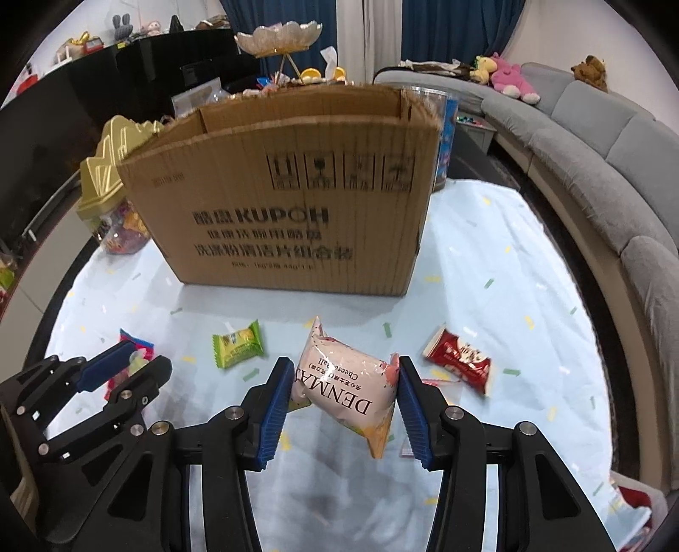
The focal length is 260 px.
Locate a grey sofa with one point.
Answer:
[615, 140]

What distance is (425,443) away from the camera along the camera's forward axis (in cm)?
6.6

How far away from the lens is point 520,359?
181mm

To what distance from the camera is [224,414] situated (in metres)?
0.071

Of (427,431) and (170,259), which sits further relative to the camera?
(170,259)

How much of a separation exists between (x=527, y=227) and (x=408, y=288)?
212 millimetres

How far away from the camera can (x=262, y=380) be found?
0.185m

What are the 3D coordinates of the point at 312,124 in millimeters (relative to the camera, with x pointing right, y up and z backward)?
(-16, 84, -111)

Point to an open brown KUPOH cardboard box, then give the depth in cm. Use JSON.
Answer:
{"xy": [293, 221], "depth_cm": 16.5}

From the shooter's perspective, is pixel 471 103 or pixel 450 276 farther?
pixel 471 103

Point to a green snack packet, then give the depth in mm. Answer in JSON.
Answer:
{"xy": [237, 344], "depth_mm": 189}

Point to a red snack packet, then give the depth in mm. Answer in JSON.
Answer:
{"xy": [460, 359], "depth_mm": 171}

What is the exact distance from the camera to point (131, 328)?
0.696 ft

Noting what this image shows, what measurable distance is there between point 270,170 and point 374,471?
19.8cm

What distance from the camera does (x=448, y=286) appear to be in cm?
23.2

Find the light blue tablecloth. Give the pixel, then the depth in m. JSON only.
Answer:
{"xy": [488, 306], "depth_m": 0.217}

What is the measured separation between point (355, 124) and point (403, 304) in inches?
6.03

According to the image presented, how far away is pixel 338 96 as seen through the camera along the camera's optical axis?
20.5cm

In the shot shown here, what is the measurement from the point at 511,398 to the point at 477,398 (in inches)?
1.26

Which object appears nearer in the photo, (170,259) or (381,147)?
(381,147)

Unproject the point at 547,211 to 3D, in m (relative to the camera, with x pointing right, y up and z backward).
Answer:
(0.980, 0.389, -0.932)

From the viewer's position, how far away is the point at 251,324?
203mm
